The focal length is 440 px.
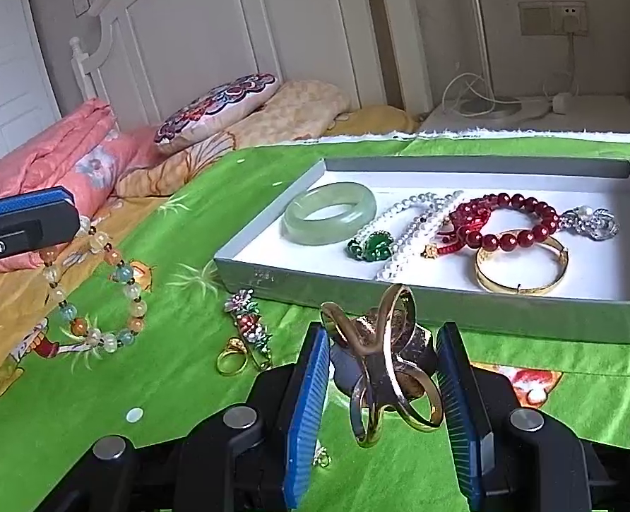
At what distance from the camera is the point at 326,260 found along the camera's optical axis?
32.3 cm

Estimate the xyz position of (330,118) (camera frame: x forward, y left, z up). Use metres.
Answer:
(1.063, -0.035, 0.345)

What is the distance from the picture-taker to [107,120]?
1192 mm

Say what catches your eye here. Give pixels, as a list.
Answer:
- gold bangle (520, 269)
- gold crossed-band ornament (390, 371)
- tray (450, 311)
- red bead bracelet (503, 223)
- gold ring (232, 362)
- pearl necklace (419, 228)

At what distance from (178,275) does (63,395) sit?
5.71 inches

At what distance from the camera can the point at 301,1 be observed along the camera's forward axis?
1.061 meters

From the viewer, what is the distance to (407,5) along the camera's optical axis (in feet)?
3.065

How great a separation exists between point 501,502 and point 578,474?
1.5 centimetres

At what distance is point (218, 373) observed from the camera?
258 millimetres

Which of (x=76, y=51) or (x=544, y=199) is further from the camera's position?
(x=76, y=51)

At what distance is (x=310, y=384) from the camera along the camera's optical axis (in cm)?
9.2

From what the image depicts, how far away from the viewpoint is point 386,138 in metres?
0.504

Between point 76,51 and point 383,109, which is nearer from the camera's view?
point 383,109

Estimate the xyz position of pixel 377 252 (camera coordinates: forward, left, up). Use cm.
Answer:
(30.8, -4.4, 0.2)

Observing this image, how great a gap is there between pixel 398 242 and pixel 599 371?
0.166 m

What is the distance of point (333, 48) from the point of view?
110.8 centimetres

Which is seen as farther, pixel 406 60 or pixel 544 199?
pixel 406 60

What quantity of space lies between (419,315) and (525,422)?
0.168 meters
